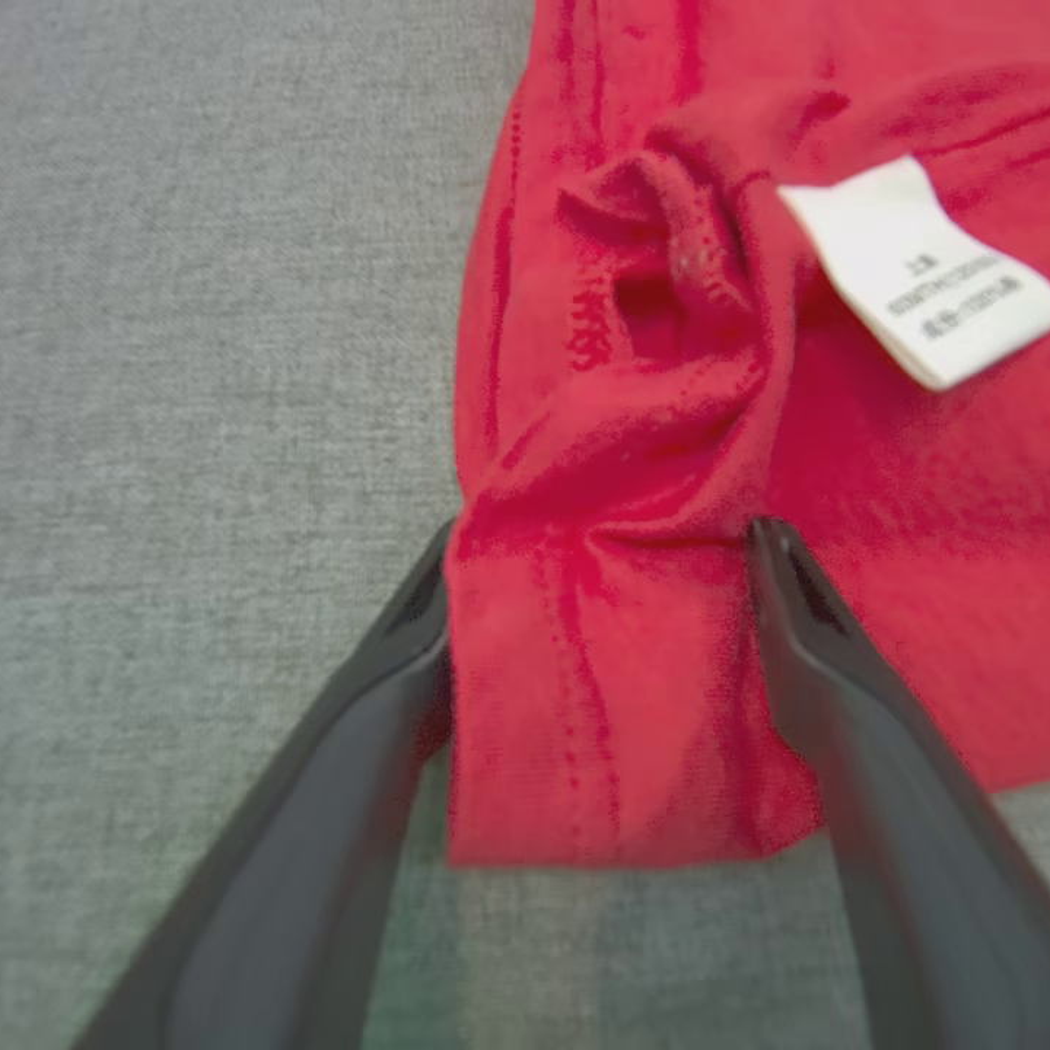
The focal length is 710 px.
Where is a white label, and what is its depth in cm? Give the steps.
Position in the image: (950, 301)
Opposite edges: (836, 184), (1007, 355)
Size in the image = sqrt((1007 - 836)**2 + (355 - 184)**2) = 242 px
Real size ~ 3.2 cm
Depth = focal length * real size / size in the image = 710 * 3.2 / 242 = 9.4 cm
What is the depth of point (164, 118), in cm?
13.2
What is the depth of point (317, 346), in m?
0.108
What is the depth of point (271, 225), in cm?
11.9
